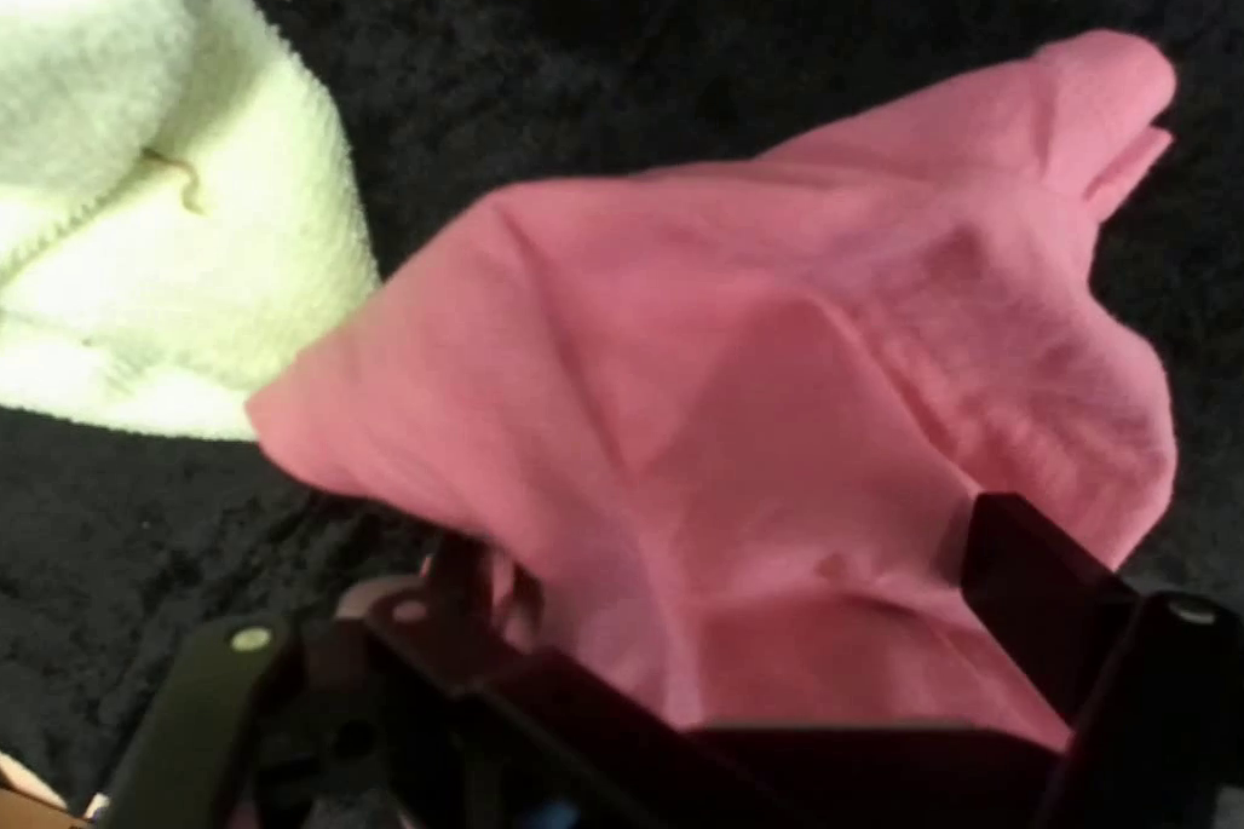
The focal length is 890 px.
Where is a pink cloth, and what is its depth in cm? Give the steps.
Position in the image: (731, 381)
Edges: (259, 393), (1168, 390)
Size in pixels = sqrt((1168 - 259)^2 + (393 - 390)^2) = 909 px
True size: about 16.3 cm
Depth = focal length * true size / size in pixels = 890 * 16.3 / 909 = 16.0 cm
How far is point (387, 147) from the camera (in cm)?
16.4
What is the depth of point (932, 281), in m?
0.15
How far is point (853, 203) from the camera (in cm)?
14.6
